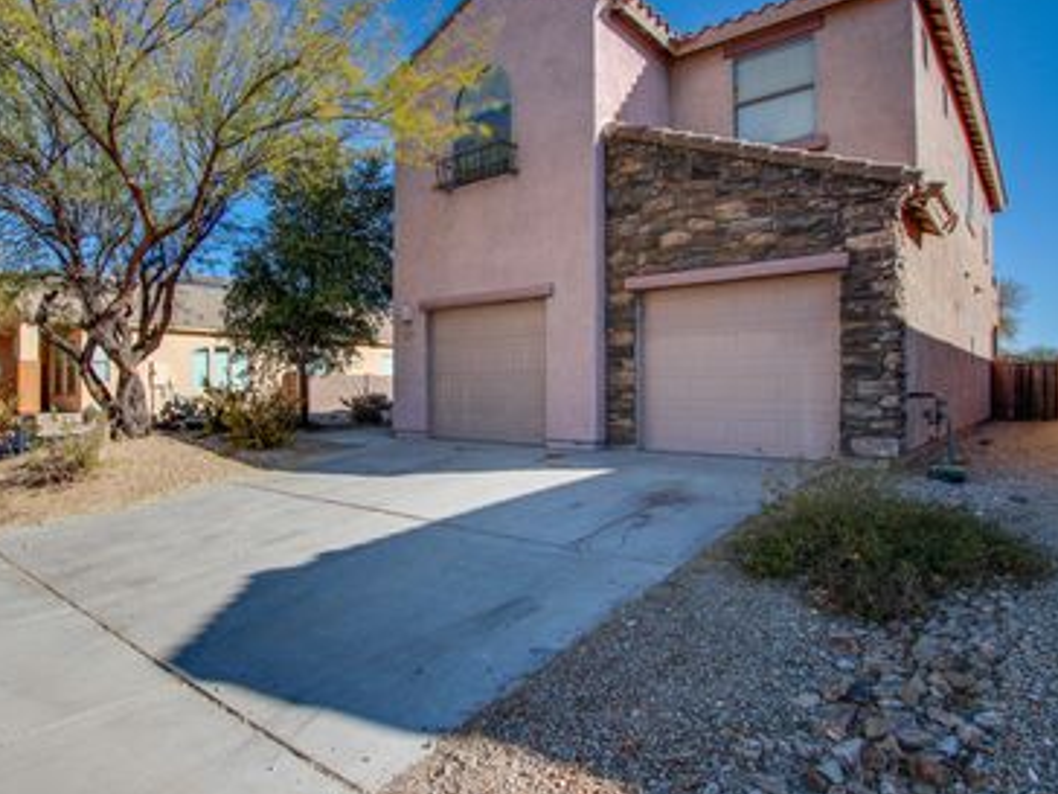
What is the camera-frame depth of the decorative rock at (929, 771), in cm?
239.0
